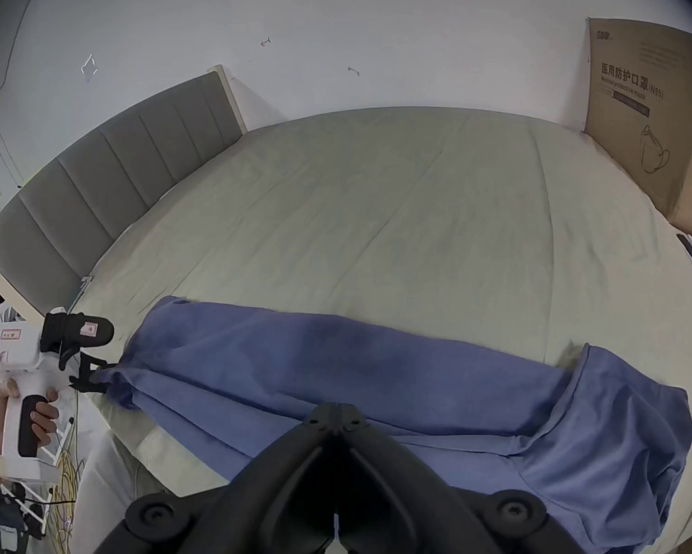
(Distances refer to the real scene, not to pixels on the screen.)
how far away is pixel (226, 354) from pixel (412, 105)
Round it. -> 103 centimetres.
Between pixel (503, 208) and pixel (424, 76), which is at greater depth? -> Pixel (424, 76).
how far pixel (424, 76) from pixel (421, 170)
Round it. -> 65 centimetres.
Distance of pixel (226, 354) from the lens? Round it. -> 25 centimetres.
